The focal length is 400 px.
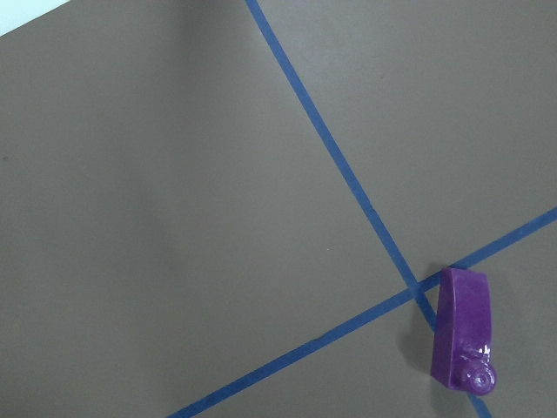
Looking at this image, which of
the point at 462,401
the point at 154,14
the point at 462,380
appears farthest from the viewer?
the point at 154,14

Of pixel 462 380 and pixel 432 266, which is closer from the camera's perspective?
pixel 462 380

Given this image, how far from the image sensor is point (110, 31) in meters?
0.40

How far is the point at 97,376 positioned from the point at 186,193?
0.598 ft

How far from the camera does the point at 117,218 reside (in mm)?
379

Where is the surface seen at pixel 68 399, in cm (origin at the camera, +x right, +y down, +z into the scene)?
(-18.9, 16.8, 36.1)

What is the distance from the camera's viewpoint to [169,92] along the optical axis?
0.39 m

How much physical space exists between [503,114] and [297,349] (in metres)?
0.29

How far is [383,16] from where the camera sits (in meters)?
0.40

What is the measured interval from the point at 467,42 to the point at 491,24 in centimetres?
3.0

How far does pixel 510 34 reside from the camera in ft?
1.29

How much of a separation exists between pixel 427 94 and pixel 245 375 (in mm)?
311

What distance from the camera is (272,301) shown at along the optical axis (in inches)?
14.43

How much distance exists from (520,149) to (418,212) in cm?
11.4

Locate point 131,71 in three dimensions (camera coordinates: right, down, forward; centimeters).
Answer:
(-14.4, -13.6, 39.6)

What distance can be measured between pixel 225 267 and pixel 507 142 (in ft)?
0.94

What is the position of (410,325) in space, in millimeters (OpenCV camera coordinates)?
(117, 101, 361)

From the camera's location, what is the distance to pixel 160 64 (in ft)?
1.30

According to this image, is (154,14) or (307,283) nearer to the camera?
(307,283)

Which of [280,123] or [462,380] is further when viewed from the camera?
[280,123]

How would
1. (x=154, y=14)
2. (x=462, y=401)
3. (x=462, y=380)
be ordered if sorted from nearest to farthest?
(x=462, y=380)
(x=462, y=401)
(x=154, y=14)

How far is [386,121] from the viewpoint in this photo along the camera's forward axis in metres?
0.38

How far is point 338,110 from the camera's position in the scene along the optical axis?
386mm
